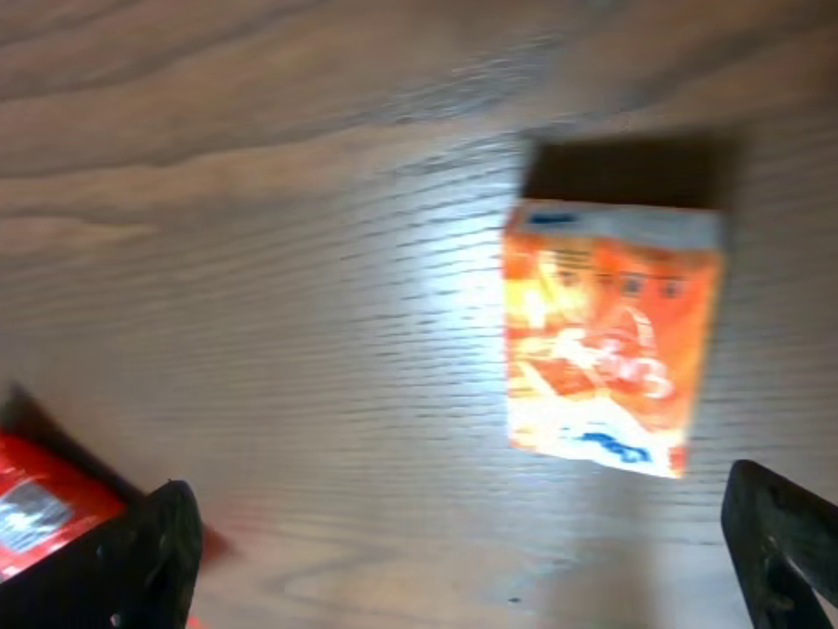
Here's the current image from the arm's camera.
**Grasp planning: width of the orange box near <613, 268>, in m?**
0.048

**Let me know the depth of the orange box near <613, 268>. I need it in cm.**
13.1

